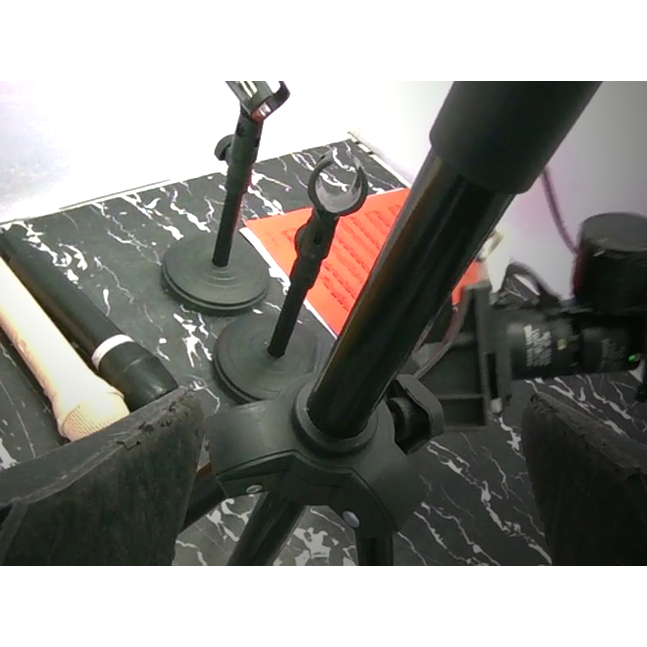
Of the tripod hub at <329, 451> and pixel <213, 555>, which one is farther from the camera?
Pixel <213, 555>
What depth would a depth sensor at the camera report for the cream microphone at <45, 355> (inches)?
17.8in
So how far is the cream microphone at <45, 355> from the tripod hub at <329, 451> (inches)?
14.3in
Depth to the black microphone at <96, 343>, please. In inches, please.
18.5in
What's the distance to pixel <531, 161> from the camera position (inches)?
4.3in
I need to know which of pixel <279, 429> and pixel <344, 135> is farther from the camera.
Pixel <344, 135>
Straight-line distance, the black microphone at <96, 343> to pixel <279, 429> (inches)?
13.8in
